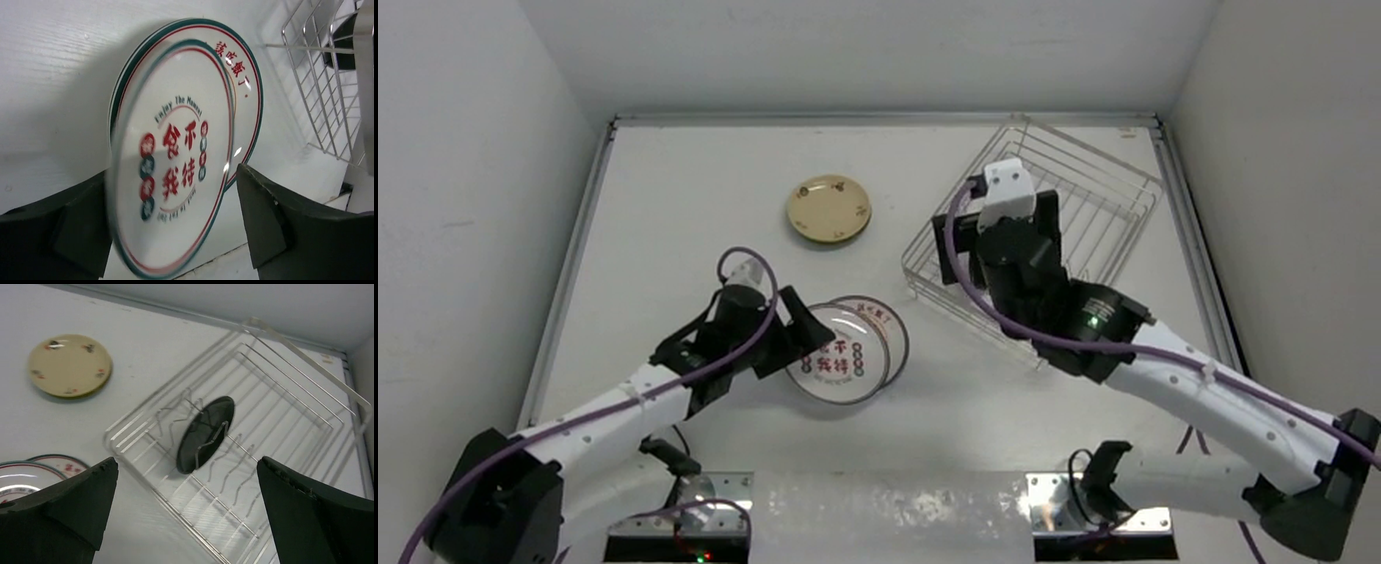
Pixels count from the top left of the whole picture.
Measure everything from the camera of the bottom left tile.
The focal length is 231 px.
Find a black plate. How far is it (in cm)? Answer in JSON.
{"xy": [206, 433], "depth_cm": 35.1}
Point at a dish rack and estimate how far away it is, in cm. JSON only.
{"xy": [280, 401], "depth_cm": 52.3}
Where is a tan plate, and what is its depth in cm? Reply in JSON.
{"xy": [71, 365], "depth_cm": 45.4}
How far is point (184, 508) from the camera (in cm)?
39.8
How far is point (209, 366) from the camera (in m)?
0.53
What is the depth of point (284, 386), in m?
0.54
